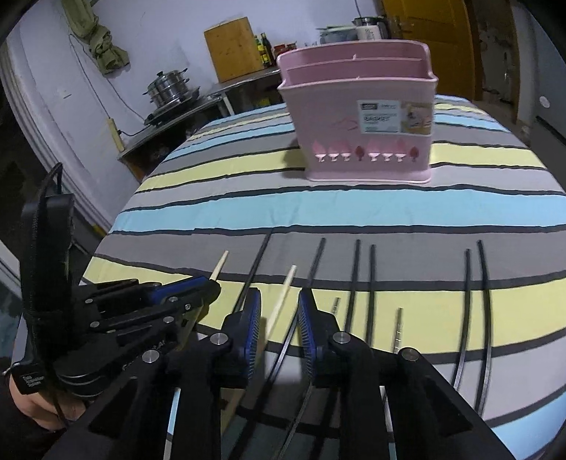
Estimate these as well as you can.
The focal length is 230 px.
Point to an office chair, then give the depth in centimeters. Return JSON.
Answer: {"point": null, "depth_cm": null}
Give the pixel coordinates of a pink utensil basket. Return JSON.
Answer: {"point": [363, 139]}
The surface at (148,157) and the surface at (315,311): distance? I need it in centimeters. A rough figure will do. Return JSON.
Answer: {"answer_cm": 158}
Estimate the camera's range to the surface at (188,126). I need it in centimeters. A rough figure will do. Return JSON.
Answer: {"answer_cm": 116}
